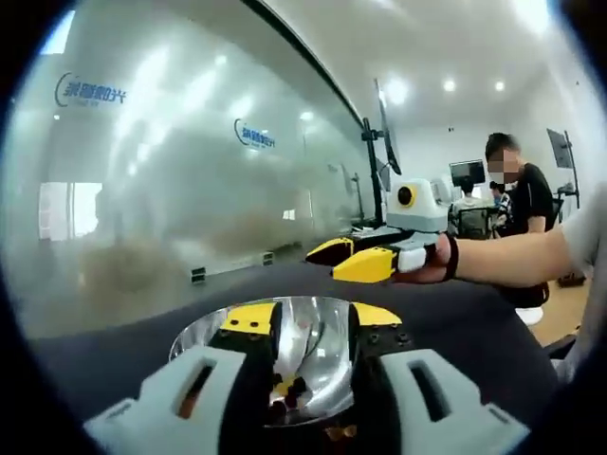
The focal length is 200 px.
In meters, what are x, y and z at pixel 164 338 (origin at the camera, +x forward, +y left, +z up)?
(0.276, 0.294, -0.237)

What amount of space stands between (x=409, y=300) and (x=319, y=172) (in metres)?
1.039

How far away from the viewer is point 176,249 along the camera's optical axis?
455mm

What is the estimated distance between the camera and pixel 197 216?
1.733ft

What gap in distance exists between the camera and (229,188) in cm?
64.1

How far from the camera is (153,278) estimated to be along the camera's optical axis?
377mm

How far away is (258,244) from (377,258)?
2.134 feet

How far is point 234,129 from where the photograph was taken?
2.155ft

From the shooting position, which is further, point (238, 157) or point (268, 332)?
point (238, 157)

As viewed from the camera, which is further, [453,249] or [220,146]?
[220,146]

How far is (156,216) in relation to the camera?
40.2 cm

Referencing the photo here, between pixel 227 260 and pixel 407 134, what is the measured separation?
3793 mm

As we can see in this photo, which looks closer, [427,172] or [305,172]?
[305,172]

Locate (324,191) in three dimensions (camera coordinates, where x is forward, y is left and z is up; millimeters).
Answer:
(1348, -106, 207)

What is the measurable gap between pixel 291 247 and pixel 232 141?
557 millimetres

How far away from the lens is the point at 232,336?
7.6 cm

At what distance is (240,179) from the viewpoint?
690 mm
